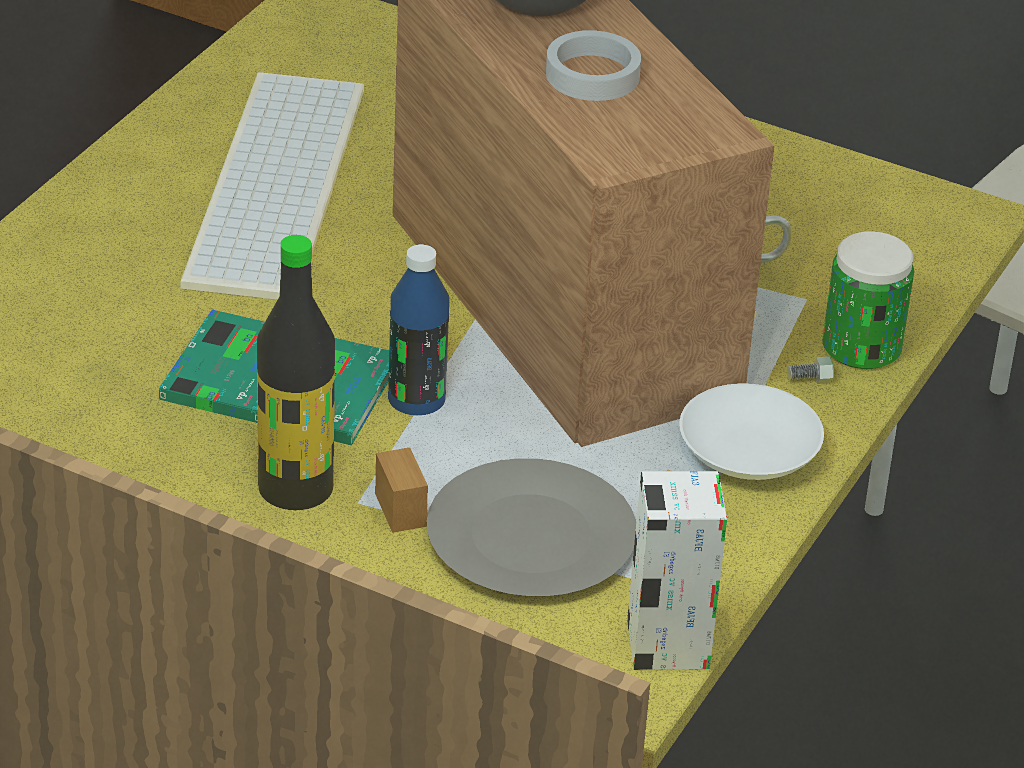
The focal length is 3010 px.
camera to the box near (676, 569) distance pls
Roughly is fine. Write numbers in words.
Two hundred seventy-eight centimetres

How far away does pixel (508, 263) sit from the point where this was shot? Roughly is fine. Write numbers in words.
Three hundred sixteen centimetres

What's the range from the camera to the bolt near (813, 370)? Roughly is fine. Write numbers in words.
Three hundred twenty-one centimetres

Pixel (603, 500) is how far from the camera? Roughly is fine. Write numbers in words.
Three hundred four centimetres

is the bottle near (418, 336) behind pixel (0, 70) depth-wise
No

Please compute the straight-line distance between the bowl near (751, 431) and the box near (676, 569). Roughly is fine. Write numbers in words.
Forty centimetres

Report the depth value at the bowl near (751, 431). Roughly is fine. Write numbers in words.
Three hundred fifteen centimetres

